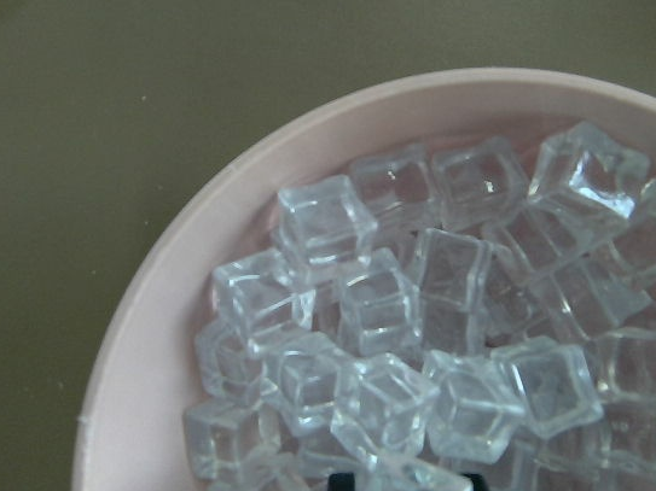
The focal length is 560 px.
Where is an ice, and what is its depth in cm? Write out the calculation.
Position in the image: (257, 302)
Edges: (241, 259), (286, 339)
Apparent size = √((286 - 241)² + (339 - 259)²) = 92 px
Physical size ≈ 2.7 cm
Distance from the camera = focal length × physical size / apparent size = 560 × 2.7 / 92 = 16.4 cm
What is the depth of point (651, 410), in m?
0.162
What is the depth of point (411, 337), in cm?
16.6
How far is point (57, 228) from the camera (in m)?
0.237
